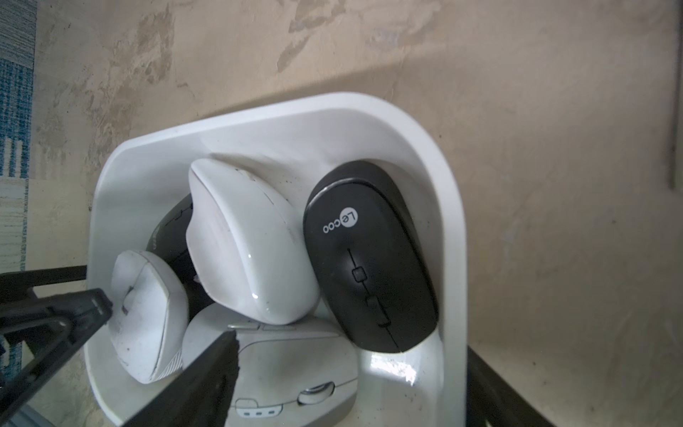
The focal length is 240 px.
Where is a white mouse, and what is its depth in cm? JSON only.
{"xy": [245, 233], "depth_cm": 12.2}
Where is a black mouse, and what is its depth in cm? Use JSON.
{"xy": [359, 228], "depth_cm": 11.4}
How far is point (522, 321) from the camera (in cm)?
12.0
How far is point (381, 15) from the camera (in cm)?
15.8
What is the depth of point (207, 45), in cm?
23.3
